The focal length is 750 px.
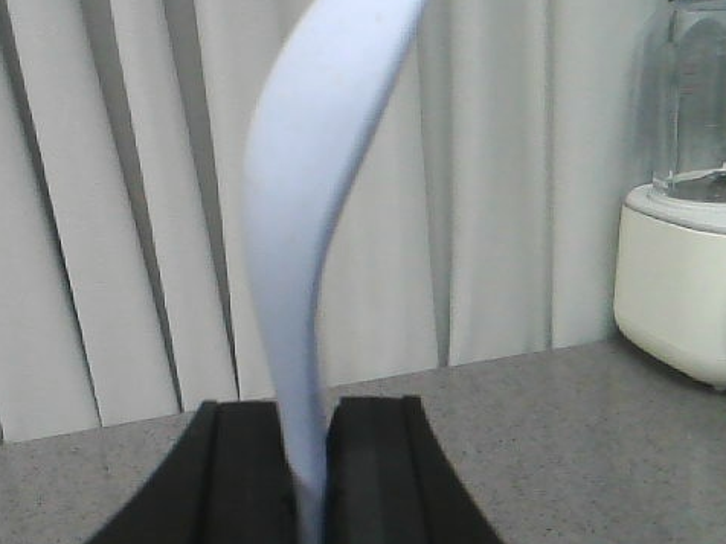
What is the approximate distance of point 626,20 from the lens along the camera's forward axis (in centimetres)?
77.8

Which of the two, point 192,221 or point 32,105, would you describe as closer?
point 32,105

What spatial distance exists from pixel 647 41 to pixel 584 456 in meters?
0.40

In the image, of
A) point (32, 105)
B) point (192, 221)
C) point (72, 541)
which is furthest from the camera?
point (192, 221)

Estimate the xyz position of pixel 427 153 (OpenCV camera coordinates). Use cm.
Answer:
(6.7, -12.3, 79.0)

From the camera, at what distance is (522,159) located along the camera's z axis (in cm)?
82.0

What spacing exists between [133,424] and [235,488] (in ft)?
2.35

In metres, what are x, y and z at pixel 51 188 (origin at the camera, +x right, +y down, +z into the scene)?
(-0.282, -0.076, 0.668)

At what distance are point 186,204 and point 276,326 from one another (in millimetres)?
645

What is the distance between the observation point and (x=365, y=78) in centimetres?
8.9

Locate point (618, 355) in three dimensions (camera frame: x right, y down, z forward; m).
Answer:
(0.276, 0.091, 0.851)

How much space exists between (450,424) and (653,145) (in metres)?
0.35

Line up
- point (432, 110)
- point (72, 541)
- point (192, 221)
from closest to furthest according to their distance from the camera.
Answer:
point (72, 541) → point (192, 221) → point (432, 110)

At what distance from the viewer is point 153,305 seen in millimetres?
736

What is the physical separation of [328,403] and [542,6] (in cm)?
46.0

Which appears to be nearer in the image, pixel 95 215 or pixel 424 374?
pixel 95 215

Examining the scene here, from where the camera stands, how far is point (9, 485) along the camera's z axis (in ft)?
2.22

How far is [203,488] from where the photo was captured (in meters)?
0.09

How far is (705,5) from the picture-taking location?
0.70 meters

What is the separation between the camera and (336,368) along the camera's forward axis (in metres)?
0.83

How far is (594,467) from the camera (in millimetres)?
665

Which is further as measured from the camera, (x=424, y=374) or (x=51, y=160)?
(x=424, y=374)

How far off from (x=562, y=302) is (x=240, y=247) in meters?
0.37
